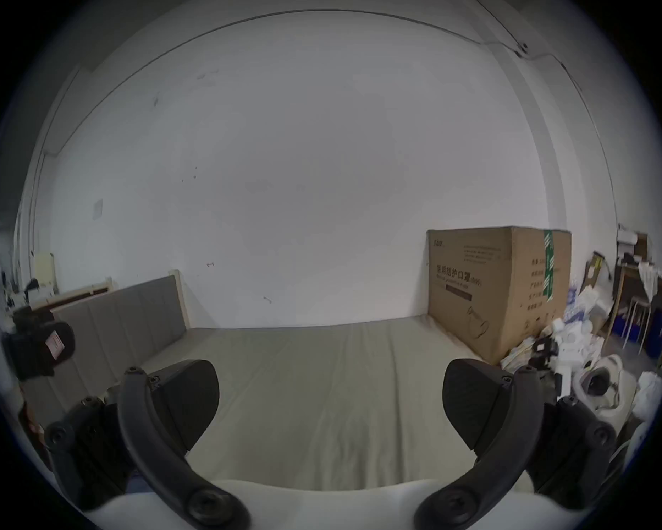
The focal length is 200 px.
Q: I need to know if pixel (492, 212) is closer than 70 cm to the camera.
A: No
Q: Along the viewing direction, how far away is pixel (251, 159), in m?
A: About 0.964 m from the camera.
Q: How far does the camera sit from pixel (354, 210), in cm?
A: Roughly 101.6 cm from the viewpoint.
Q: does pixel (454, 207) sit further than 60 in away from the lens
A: No
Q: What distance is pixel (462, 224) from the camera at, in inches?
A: It's 40.3 in away.
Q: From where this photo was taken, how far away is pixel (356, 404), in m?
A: Estimated at 0.476 m.
